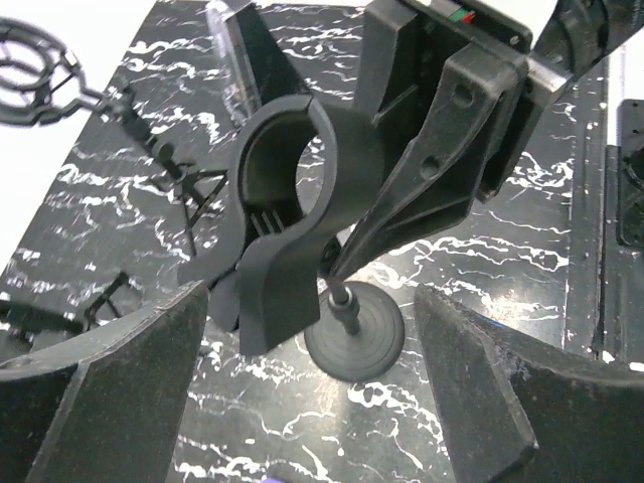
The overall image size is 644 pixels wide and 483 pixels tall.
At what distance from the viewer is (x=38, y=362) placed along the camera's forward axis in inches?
2.86

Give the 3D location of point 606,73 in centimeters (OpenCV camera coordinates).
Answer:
(38.7, -22.6, 51.6)

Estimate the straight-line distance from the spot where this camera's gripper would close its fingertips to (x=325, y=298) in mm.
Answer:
300

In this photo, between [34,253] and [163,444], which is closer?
[163,444]

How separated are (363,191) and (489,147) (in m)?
0.06

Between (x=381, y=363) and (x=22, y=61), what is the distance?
0.44m

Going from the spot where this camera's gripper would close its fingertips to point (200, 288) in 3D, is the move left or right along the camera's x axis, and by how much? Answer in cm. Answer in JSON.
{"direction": "left", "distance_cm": 4.0}

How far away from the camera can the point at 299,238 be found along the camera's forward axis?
0.14 m

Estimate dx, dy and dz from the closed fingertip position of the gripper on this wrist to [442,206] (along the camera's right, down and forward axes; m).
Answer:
(0.066, -0.037, 0.048)

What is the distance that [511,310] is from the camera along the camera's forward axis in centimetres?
42.0

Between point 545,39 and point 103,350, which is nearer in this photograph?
point 103,350

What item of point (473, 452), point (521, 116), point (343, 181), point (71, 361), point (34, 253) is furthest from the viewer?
point (34, 253)

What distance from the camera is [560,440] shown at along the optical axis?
6.3 centimetres

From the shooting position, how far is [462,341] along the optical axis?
0.332ft

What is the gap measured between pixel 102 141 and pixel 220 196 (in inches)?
9.29

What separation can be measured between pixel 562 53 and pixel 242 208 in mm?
152

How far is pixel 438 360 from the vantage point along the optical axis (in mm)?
120

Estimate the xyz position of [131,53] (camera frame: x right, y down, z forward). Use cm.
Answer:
(-31.6, -33.0, 67.3)

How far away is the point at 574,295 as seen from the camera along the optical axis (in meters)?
0.42

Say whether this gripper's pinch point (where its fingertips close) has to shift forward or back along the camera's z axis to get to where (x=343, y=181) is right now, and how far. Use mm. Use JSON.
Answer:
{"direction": "back", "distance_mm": 22}

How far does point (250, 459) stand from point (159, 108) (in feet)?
1.69

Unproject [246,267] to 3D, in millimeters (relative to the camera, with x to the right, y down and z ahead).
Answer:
(-25, 8, 144)

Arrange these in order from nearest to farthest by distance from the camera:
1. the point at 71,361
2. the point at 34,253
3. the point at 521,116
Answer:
the point at 71,361, the point at 521,116, the point at 34,253

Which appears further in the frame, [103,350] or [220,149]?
[220,149]

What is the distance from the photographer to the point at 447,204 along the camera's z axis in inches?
7.76

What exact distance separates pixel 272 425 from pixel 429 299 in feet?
1.12

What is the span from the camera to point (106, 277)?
513 millimetres
